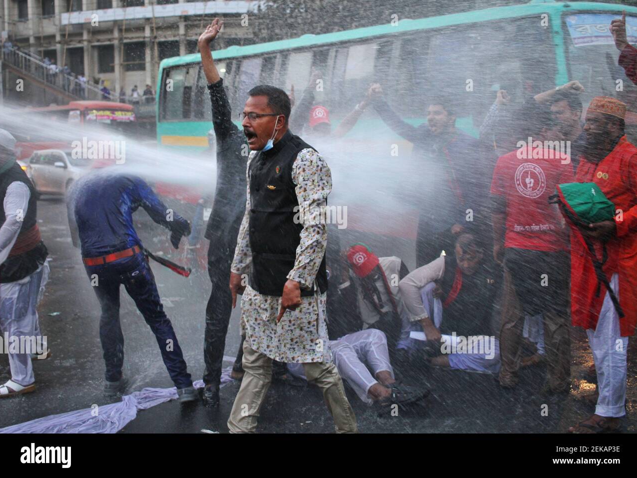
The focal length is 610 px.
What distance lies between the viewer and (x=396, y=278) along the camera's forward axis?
171 inches

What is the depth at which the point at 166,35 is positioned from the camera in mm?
8428

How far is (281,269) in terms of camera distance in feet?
9.45

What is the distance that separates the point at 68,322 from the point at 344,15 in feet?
22.5

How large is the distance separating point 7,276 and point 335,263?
7.04 feet

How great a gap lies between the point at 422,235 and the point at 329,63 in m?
3.36

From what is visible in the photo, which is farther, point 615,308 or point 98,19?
point 98,19

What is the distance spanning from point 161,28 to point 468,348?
643 centimetres

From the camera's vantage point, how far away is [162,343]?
3.74 meters

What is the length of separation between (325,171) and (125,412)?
1932mm

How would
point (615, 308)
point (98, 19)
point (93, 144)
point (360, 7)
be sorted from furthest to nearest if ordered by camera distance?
1. point (360, 7)
2. point (98, 19)
3. point (93, 144)
4. point (615, 308)

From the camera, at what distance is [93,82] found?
34.5ft

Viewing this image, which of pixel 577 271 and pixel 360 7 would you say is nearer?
pixel 577 271

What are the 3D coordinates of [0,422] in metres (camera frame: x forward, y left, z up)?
(3.51, 1.82, -1.05)

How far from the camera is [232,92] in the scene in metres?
8.36

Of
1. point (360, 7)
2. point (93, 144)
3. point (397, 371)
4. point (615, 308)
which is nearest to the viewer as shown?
point (615, 308)

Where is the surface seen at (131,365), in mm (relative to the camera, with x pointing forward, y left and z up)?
(4320, 1317, -890)

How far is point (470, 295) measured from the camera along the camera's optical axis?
412 centimetres

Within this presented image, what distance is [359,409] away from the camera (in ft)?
11.9

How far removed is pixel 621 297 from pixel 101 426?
2.95m

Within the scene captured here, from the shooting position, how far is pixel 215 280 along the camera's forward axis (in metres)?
3.79

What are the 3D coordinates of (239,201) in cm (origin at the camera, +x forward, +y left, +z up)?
(381, 49, 23)
